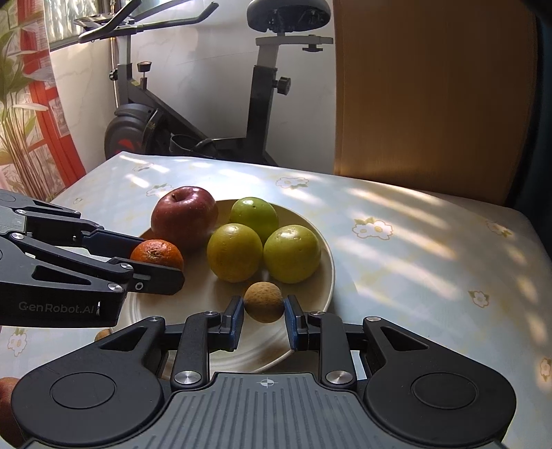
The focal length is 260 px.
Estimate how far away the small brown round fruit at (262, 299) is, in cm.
15.2
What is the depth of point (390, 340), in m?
0.078
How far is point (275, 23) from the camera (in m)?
0.464
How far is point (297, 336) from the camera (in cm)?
9.7
